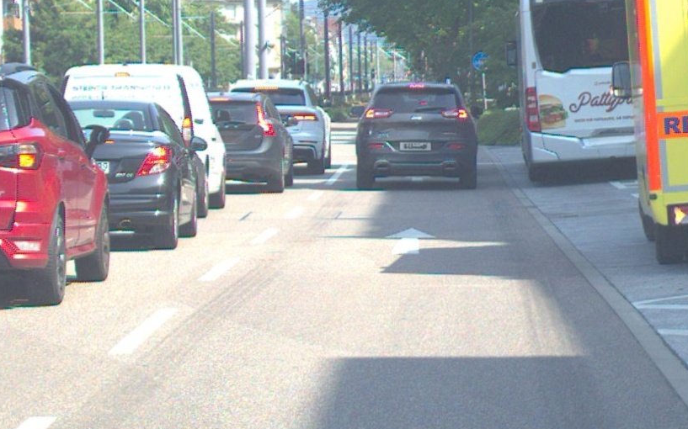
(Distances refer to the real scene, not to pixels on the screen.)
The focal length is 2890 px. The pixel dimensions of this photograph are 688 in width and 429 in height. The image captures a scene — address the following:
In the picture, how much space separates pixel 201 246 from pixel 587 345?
1050 centimetres

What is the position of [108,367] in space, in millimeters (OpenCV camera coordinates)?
(-1249, 805, 15412)

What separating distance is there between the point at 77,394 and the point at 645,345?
3825 millimetres

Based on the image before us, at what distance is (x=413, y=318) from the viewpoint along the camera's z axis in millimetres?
18364

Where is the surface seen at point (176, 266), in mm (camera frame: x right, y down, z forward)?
(-1388, 422, 24035)

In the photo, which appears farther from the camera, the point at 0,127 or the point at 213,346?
the point at 0,127

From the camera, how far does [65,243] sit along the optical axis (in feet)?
61.4

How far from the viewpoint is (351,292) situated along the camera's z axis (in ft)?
67.3

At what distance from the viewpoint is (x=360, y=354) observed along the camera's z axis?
15964 mm

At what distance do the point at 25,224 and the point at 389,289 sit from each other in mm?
3165

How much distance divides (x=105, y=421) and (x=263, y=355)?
9.95 ft

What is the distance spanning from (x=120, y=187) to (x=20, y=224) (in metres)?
2.78

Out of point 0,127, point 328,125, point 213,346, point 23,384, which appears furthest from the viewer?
point 328,125

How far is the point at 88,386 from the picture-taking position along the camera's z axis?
14.5m

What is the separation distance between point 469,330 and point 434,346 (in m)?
0.74

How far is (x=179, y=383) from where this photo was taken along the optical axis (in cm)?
1458

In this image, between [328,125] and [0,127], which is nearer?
[0,127]

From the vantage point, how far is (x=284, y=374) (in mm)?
14820

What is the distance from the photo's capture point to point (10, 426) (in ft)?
41.9

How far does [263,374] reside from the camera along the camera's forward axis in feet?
49.4

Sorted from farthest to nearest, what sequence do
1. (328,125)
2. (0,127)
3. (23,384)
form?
(328,125) → (0,127) → (23,384)

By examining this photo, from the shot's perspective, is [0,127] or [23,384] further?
[0,127]

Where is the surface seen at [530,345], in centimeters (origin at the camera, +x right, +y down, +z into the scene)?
(106, 75, 1649)
